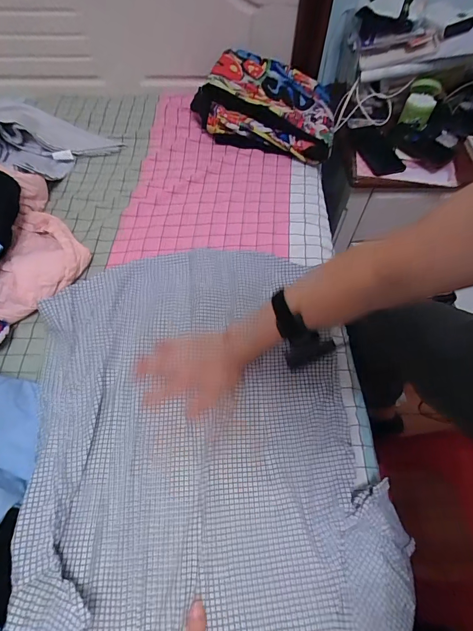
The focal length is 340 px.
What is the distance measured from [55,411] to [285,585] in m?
0.39

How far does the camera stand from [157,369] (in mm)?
545

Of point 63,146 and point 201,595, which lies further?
point 63,146

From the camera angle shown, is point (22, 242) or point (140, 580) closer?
point (140, 580)

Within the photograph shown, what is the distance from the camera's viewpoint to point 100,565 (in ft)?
1.38

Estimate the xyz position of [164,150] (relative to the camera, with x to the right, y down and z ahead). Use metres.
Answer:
(-0.170, -0.389, 0.813)

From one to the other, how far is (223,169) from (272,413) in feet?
1.83

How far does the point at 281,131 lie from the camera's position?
0.76 meters

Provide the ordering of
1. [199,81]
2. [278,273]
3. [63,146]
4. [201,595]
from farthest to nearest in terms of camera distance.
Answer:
1. [199,81]
2. [63,146]
3. [278,273]
4. [201,595]

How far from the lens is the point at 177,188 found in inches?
29.75

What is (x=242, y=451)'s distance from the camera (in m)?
0.49

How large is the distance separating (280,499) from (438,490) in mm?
685

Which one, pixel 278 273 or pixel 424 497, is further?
pixel 424 497

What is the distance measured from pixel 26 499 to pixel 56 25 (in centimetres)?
103.3

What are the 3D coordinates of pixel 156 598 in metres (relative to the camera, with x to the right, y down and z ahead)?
(-0.096, 0.339, 0.412)

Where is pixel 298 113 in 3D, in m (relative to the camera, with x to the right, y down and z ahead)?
(0.141, -0.459, 0.780)

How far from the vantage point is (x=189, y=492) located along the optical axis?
1.568 feet

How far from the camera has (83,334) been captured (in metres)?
0.57

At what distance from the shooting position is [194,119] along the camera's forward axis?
846 mm

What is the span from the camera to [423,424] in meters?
0.99

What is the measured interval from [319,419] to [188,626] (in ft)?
0.96

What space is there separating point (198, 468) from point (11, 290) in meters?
0.42

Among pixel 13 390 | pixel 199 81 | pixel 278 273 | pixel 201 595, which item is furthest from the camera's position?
pixel 199 81
